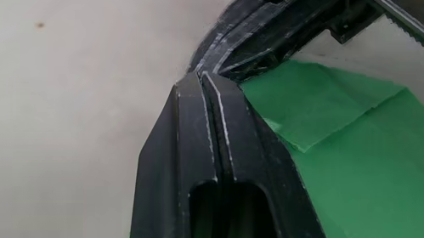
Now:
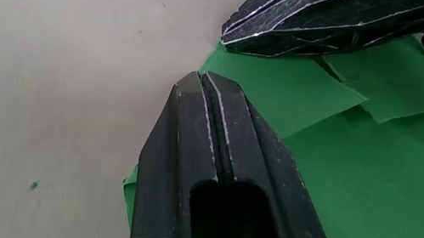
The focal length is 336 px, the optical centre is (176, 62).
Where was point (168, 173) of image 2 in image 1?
on the gripper
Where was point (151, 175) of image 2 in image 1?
on the gripper
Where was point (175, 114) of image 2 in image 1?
on the gripper
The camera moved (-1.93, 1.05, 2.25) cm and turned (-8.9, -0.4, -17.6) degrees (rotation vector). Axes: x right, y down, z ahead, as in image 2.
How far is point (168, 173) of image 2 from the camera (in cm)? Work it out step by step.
Same point in image 1: it moves with the camera, so can't triangulate
Depth by eye ≈ 6.1 cm
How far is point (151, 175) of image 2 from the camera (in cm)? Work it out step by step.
Same point in image 1: it moves with the camera, so can't triangulate
Depth by eye ≈ 6.1 cm
